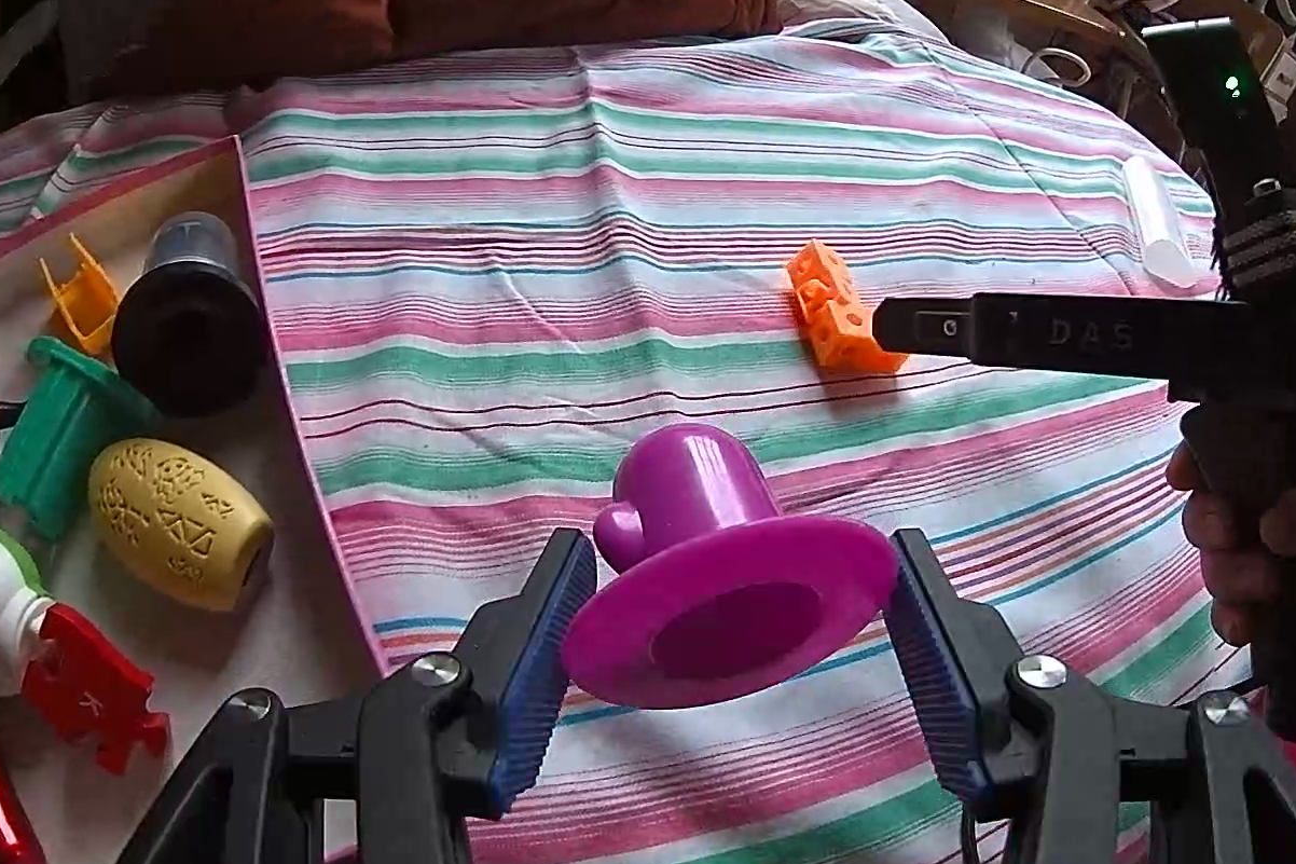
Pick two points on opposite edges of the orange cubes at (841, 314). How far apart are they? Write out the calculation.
True size ≈ 3.0 cm
Edges: (803, 340), (863, 301)
Size in the image = √((863 − 803)² + (340 − 301)²) = 72 px
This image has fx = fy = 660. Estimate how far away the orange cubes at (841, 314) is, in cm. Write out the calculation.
Depth = focal length × true size ÷ size in the image = 660 × 3.0 ÷ 72 = 27.5 cm
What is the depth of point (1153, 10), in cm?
132.0
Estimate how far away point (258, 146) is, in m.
0.27
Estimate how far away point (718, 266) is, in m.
0.30
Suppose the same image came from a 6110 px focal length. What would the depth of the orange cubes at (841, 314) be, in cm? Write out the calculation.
Depth = focal length × true size ÷ size in the image = 6110 × 3.0 ÷ 72 = 254.6 cm
